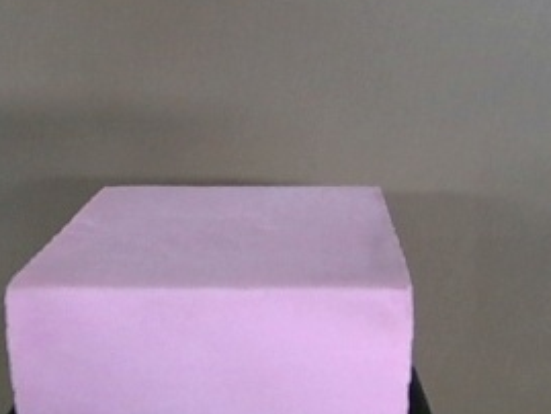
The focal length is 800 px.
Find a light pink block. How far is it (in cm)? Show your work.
Location: (207, 339)
Endpoints: (15, 391), (406, 391)
Apparent span = 406 - 15 = 391 px
Actual span ≈ 6.0 cm
Distance = focal length * actual span / apparent span = 800 * 6.0 / 391 = 12.3 cm
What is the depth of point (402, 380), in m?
0.118
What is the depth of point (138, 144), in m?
0.227
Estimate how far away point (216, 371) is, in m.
0.118
